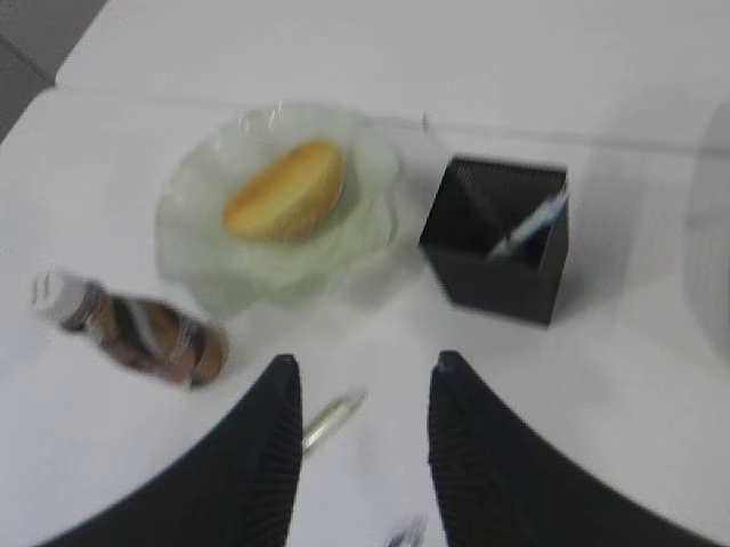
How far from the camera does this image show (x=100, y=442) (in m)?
0.471

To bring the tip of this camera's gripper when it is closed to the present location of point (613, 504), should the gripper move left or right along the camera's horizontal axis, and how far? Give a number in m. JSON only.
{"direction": "right", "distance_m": 0.030}

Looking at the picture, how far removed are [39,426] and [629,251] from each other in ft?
1.678

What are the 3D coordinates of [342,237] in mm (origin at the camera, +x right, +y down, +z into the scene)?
(-21, -12, 483)

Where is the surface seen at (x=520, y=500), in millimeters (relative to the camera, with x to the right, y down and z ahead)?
(18, 30, 68)

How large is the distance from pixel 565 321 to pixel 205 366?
0.272m

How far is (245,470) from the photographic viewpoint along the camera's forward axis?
0.075 meters

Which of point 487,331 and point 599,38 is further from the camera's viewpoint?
point 599,38

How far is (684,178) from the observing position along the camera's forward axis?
41.8 centimetres

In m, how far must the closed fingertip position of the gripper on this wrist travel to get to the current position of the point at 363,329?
0.319

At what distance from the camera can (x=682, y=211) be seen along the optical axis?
406 millimetres

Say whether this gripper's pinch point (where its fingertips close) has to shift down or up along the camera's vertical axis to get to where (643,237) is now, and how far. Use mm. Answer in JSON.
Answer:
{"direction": "up", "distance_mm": 36}

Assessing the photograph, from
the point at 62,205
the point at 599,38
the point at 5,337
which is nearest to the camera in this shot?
the point at 599,38

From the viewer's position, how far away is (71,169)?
0.644 m

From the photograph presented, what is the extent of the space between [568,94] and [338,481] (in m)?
0.367

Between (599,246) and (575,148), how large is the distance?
0.093m

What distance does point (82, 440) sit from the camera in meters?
0.478

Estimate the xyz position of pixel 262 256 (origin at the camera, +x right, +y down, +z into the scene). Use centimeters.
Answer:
(-9.3, 0.5, 49.6)

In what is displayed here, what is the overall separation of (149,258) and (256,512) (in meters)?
0.507

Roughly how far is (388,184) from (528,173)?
0.410 feet

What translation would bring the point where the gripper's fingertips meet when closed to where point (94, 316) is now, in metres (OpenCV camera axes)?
(-0.170, 0.015, 0.232)

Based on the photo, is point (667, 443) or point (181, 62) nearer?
point (667, 443)

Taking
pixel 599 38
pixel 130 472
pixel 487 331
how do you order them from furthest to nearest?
pixel 599 38 > pixel 130 472 > pixel 487 331

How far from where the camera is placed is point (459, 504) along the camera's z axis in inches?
3.66

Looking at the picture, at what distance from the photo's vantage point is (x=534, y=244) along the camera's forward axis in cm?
33.9

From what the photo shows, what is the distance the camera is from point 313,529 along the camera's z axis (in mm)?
384

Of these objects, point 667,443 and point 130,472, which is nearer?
point 667,443
